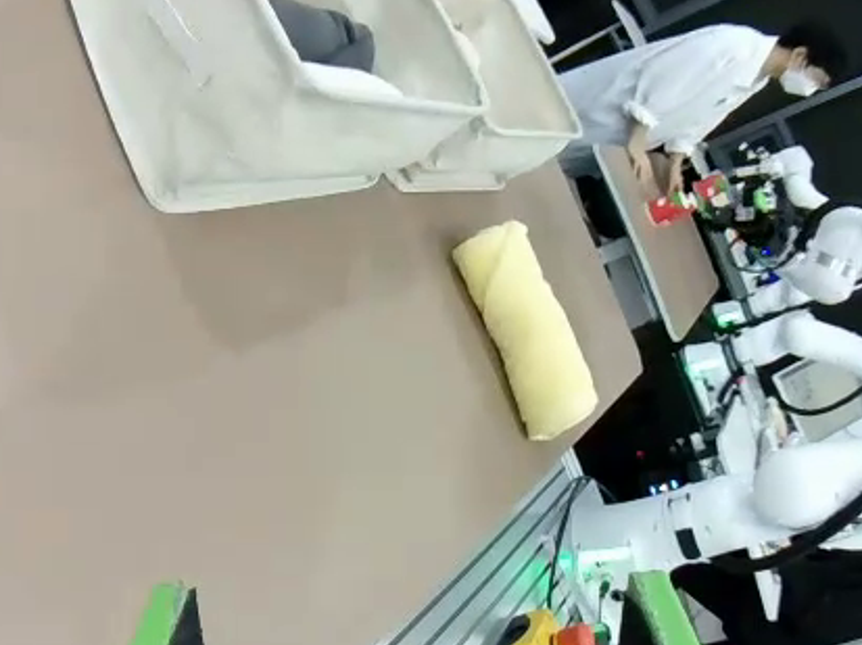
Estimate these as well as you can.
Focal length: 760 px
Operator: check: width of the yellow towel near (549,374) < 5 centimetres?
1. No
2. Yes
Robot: 1. No
